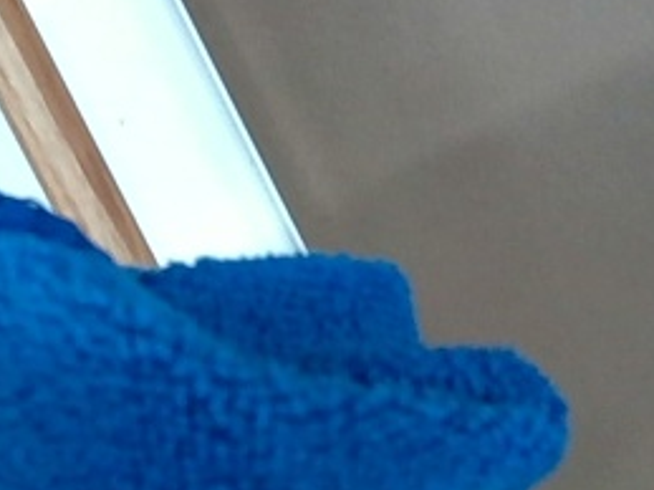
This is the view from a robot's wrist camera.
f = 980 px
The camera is thirty-two centimetres above the tabletop.
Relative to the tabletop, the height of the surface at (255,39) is zero centimetres.
